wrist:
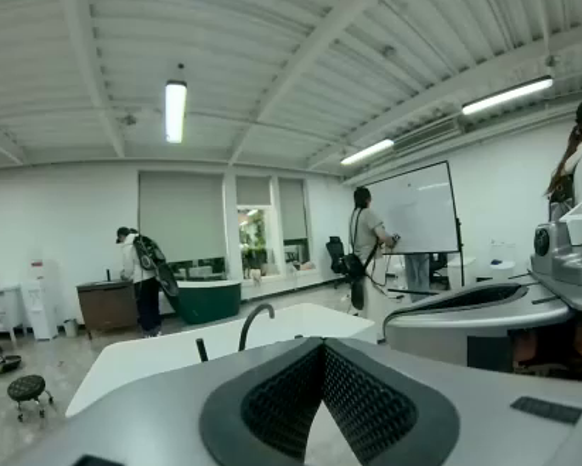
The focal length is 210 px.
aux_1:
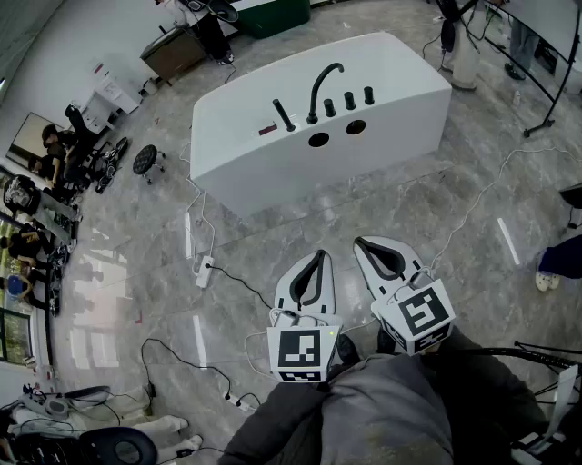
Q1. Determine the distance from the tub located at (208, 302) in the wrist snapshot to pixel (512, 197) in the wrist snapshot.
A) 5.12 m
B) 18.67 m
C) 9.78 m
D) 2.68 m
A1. A)

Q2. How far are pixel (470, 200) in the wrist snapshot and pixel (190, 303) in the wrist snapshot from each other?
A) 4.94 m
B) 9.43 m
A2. A)

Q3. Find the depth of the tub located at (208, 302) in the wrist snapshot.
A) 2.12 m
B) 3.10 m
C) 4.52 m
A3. B)

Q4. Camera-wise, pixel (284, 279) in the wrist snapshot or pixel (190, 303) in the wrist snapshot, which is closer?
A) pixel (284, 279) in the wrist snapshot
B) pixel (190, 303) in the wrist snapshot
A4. B)

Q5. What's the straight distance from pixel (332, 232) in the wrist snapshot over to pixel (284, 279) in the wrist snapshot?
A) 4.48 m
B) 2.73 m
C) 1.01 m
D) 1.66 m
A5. D)

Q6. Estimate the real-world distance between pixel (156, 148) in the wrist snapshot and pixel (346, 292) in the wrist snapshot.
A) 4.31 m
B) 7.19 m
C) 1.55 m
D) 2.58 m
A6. A)

